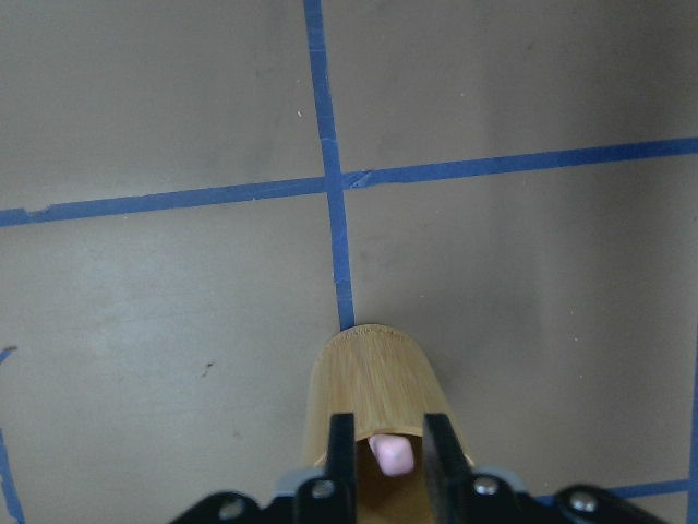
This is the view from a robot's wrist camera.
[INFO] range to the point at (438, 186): 0.313 metres
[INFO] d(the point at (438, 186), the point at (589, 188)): 0.094 metres
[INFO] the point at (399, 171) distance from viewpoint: 0.310 metres
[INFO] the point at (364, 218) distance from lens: 0.316 metres
